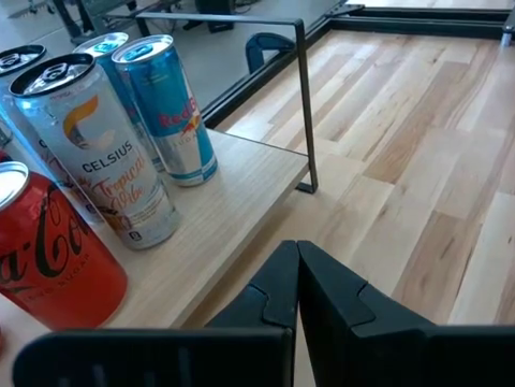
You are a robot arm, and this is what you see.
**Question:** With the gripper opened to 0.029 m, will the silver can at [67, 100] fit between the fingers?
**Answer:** nope

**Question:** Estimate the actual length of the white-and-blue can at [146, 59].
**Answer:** 0.139 m, roughly.

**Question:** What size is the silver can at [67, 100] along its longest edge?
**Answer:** Looks like 0.158 m.

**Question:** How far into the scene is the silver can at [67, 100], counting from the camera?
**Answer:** Looks like 0.207 m.

